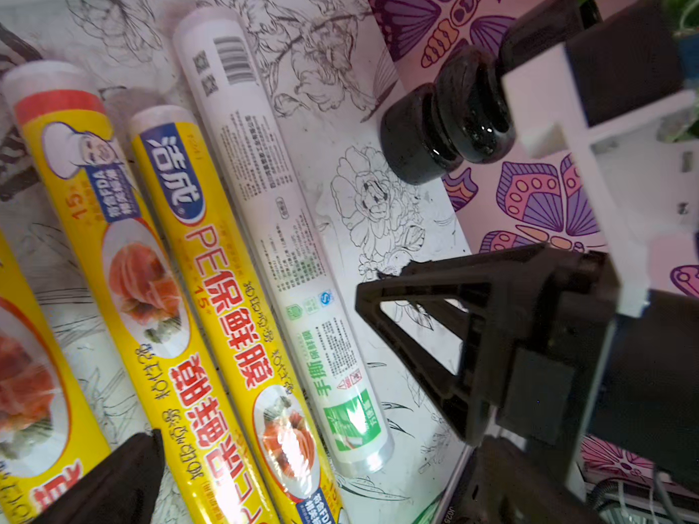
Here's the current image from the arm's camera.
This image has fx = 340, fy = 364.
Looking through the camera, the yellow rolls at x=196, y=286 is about 18 centimeters away.
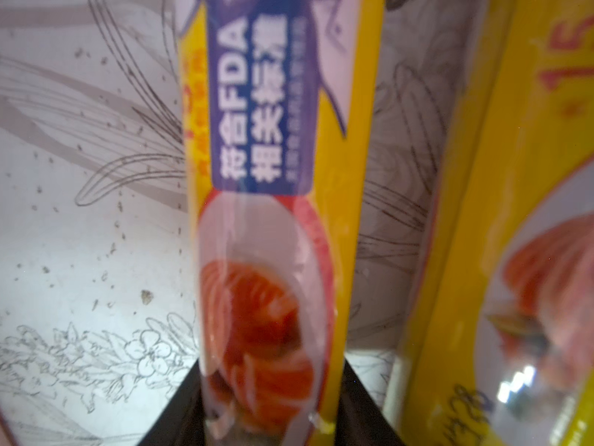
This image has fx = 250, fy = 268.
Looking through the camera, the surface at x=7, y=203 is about 8 centimeters away.
